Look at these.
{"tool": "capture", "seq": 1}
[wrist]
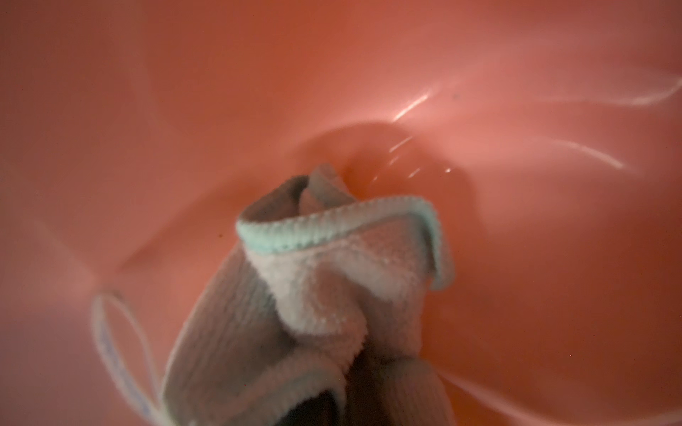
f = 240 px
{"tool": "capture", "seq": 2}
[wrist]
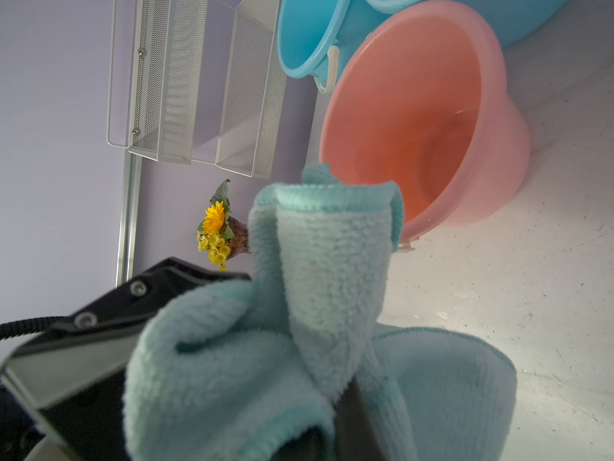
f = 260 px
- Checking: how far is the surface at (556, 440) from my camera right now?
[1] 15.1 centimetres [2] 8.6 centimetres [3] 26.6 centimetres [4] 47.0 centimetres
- [3]
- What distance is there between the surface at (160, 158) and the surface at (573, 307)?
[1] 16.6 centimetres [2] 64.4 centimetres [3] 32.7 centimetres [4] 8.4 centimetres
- [2]
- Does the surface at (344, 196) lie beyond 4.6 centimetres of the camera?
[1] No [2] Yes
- [2]
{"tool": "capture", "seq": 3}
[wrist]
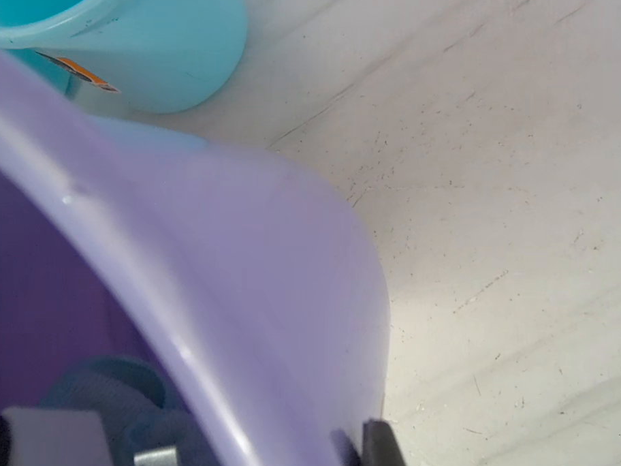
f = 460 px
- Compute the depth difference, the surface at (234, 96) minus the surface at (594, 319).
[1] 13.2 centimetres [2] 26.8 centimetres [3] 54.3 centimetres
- [1]
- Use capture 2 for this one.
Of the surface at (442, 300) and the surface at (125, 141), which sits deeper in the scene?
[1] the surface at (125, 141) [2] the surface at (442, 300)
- [1]
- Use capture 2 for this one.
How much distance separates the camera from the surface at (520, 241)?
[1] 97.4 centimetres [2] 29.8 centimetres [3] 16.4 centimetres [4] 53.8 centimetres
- [2]
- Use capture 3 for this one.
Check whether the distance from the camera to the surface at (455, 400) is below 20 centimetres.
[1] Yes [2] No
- [2]
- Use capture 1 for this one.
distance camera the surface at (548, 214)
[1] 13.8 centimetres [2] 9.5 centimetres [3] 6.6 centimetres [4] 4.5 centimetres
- [3]
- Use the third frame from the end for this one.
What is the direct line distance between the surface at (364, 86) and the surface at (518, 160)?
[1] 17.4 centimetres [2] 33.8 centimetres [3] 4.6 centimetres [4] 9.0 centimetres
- [3]
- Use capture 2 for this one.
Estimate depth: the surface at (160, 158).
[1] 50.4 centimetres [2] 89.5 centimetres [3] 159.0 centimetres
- [1]
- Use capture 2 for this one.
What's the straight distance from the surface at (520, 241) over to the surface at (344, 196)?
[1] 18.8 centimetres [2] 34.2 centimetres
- [2]
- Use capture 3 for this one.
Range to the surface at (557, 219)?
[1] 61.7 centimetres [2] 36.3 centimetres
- [2]
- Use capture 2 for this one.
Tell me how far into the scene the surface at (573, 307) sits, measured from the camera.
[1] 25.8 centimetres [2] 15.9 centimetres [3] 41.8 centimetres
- [1]
